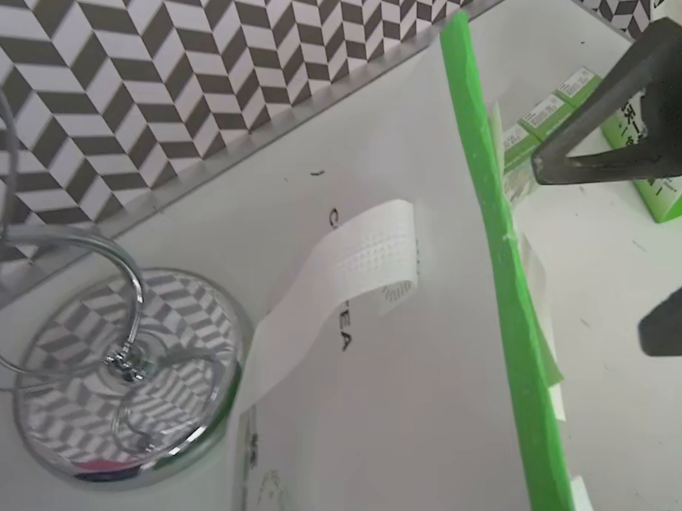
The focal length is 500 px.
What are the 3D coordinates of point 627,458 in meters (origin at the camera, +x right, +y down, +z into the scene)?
(0.206, 0.138, 0.323)

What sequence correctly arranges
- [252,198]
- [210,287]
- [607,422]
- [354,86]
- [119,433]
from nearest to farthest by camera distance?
[607,422] < [119,433] < [210,287] < [252,198] < [354,86]

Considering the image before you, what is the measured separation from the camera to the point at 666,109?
0.185 metres

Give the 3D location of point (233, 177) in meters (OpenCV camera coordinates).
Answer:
(-0.089, -0.065, 0.481)

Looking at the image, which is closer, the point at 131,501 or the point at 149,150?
the point at 131,501

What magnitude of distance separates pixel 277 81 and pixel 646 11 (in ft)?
1.436

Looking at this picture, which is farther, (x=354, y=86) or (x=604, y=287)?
(x=354, y=86)

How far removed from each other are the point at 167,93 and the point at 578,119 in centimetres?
33.4

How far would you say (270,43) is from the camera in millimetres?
448

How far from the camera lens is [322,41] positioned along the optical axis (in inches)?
18.77

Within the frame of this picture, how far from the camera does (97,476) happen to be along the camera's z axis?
0.365 metres

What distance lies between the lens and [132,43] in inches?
15.31

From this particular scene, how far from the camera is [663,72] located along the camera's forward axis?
17.8 centimetres

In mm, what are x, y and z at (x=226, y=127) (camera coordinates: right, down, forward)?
(-95, -107, 478)

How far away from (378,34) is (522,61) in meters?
0.161

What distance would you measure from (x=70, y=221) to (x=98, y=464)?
19.0 centimetres

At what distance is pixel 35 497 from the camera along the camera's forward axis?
0.376m

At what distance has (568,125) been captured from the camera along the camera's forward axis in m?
0.196

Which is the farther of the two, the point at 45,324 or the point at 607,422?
the point at 45,324

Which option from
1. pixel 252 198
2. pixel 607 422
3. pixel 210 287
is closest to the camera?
pixel 607 422

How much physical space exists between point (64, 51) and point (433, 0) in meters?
0.342

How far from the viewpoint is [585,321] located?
370mm

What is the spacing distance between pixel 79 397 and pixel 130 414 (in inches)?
1.49
